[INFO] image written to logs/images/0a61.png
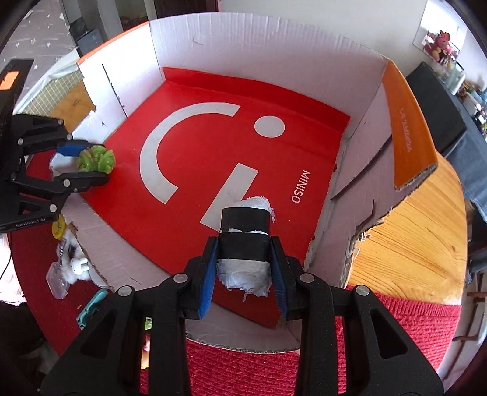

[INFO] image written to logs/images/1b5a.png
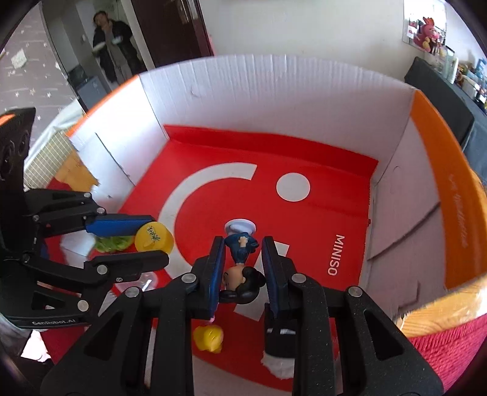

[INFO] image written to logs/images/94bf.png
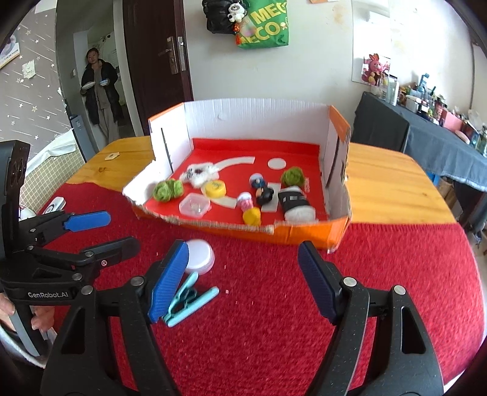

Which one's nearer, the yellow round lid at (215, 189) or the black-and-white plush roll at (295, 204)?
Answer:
black-and-white plush roll
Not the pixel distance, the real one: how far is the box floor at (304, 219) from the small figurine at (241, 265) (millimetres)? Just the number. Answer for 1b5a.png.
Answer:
76
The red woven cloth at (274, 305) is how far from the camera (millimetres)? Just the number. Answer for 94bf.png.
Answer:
151
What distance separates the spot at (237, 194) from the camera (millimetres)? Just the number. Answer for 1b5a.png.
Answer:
180
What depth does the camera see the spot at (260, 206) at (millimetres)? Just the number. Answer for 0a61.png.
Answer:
120
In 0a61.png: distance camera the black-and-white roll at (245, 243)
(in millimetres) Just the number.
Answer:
107
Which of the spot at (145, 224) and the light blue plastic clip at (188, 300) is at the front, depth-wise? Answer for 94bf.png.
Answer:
light blue plastic clip at (188, 300)
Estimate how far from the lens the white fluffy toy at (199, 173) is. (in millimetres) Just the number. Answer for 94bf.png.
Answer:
292
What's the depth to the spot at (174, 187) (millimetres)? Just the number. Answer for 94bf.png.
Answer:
252
